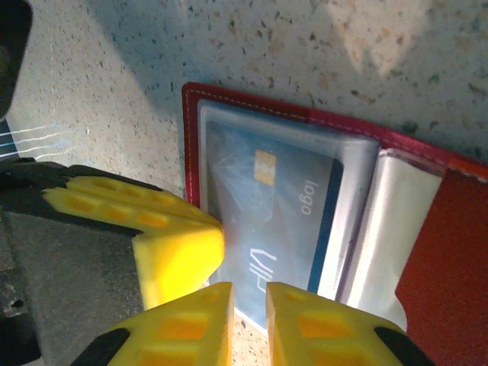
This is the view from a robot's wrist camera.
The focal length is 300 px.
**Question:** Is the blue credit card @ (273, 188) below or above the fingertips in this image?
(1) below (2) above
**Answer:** 2

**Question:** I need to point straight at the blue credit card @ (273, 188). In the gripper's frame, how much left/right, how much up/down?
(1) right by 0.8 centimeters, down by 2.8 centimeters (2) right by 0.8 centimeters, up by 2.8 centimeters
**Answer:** 2

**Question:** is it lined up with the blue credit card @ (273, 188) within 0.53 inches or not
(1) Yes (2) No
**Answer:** 2

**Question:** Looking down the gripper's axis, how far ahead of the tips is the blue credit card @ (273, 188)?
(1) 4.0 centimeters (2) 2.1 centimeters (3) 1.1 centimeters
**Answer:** 2

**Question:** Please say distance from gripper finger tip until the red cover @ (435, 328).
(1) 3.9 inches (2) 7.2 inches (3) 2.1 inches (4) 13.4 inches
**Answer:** 3

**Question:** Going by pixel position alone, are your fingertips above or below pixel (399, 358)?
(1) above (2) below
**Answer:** 1

